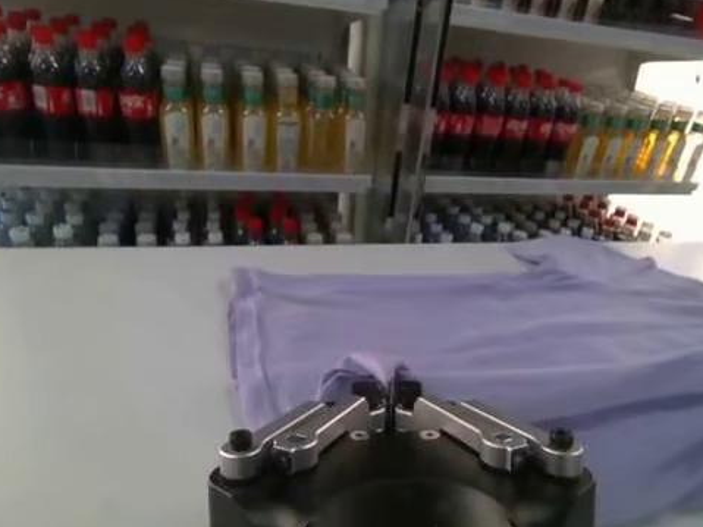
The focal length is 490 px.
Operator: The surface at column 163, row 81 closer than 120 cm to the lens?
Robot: Yes
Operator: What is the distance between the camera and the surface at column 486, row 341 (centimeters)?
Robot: Looks like 40.7 cm.
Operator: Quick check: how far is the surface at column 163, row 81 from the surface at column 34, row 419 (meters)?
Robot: It comes to 0.772 m.
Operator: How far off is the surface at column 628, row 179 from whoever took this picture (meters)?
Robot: Somewhere near 1.266 m.
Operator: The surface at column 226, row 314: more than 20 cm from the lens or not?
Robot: Yes
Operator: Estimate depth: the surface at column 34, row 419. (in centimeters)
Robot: About 28.3 cm from the camera.
